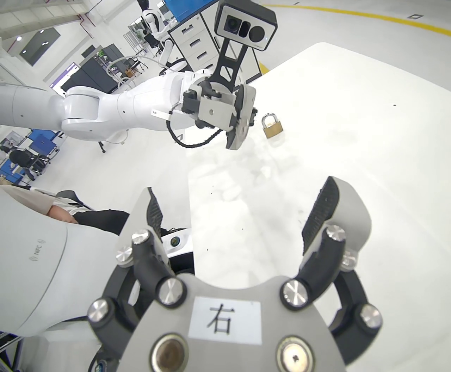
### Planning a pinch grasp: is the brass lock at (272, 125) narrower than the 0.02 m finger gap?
no

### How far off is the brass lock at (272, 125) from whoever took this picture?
40.4 cm

